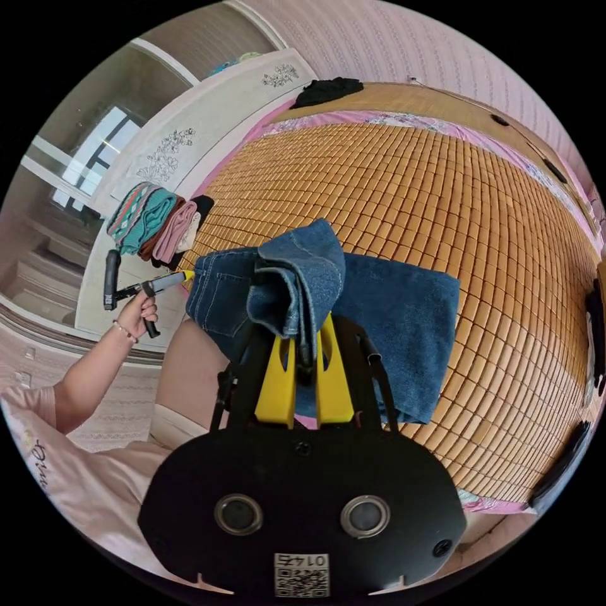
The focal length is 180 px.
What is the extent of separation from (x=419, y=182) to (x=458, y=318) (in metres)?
0.319

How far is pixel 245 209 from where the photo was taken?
48.8cm

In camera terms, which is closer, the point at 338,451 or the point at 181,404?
the point at 338,451

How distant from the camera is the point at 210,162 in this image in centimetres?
74.4

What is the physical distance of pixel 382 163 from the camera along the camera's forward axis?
342 millimetres

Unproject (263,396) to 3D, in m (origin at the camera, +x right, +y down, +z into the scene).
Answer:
(-0.016, 0.036, 0.066)

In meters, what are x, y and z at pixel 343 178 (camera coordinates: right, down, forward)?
(0.101, -0.331, 0.374)

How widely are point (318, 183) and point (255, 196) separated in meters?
0.213

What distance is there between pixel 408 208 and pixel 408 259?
12.8cm

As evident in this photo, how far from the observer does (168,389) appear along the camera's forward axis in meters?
0.272

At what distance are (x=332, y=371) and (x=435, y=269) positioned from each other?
0.972ft

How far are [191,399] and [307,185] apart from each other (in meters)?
0.568

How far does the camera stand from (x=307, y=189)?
40.7cm

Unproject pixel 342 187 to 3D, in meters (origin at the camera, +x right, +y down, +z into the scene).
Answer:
(0.095, -0.295, 0.369)

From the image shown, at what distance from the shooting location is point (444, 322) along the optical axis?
19.8cm

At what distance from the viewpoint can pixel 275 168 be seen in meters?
0.489

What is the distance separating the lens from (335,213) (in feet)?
1.180

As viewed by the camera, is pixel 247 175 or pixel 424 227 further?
pixel 247 175

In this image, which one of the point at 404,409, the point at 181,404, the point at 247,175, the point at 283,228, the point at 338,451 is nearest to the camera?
the point at 338,451

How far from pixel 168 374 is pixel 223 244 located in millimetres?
385

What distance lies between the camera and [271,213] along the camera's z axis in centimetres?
43.5

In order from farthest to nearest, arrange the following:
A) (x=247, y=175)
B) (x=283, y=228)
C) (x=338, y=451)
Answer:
(x=247, y=175)
(x=283, y=228)
(x=338, y=451)

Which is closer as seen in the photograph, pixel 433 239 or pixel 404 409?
pixel 404 409
